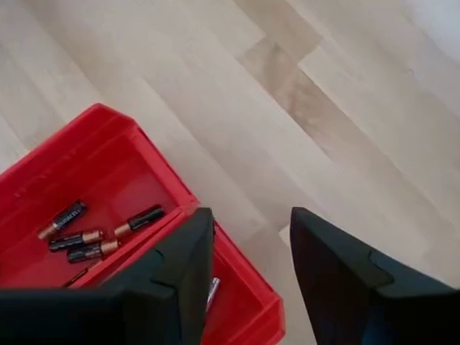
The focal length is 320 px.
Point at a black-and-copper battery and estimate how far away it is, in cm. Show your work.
Pixel: (72, 212)
Edge pixels: (39, 237), (84, 203)
Size in pixels = √((84 - 39)² + (237 - 203)²) = 56 px
True size ≈ 5.1 cm
Distance = focal length · true size / size in pixels = 320 · 5.1 / 56 = 29.1 cm
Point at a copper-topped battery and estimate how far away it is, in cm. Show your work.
Pixel: (90, 237)
Edge pixels: (50, 247), (103, 233)
Size in pixels = √((103 - 50)² + (247 - 233)²) = 55 px
True size ≈ 5.1 cm
Distance = focal length · true size / size in pixels = 320 · 5.1 / 55 = 29.7 cm
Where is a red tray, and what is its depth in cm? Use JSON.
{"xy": [98, 164], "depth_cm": 29.7}
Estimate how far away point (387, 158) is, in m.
0.335
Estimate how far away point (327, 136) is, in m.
0.340
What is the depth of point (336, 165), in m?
0.333
